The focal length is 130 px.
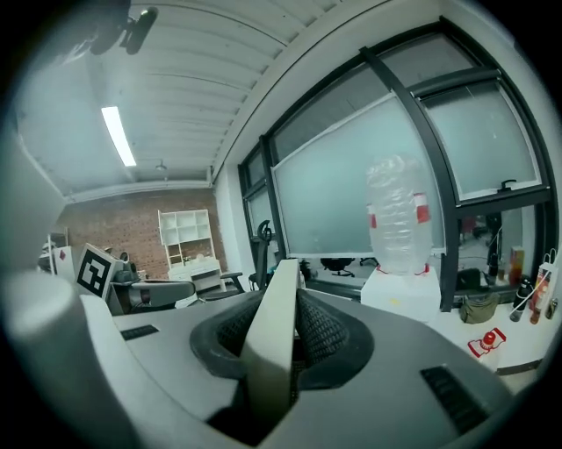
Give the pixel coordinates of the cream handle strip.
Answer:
(270,351)

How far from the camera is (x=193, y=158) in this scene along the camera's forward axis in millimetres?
2136

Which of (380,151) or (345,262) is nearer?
(380,151)

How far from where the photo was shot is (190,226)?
2.465 meters

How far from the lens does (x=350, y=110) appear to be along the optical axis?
88.2cm

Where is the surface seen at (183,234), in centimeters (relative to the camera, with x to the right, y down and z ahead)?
(-213.3, 20.6, 236.3)

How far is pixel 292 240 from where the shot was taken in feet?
5.544

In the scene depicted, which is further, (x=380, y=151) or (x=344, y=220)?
(x=344, y=220)

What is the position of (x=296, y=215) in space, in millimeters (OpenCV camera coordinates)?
(134, -114, 1570)

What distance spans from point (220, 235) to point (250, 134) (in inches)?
90.54

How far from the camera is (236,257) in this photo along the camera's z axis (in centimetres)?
239.1

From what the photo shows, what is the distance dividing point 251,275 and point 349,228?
167.2 centimetres

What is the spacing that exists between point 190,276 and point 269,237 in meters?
1.973

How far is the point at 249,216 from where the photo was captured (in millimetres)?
2391

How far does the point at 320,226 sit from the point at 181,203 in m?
2.958

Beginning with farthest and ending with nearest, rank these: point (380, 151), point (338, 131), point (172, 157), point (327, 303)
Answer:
point (172, 157), point (338, 131), point (380, 151), point (327, 303)

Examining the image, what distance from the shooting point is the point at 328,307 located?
0.244 ft

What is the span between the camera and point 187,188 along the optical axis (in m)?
2.550
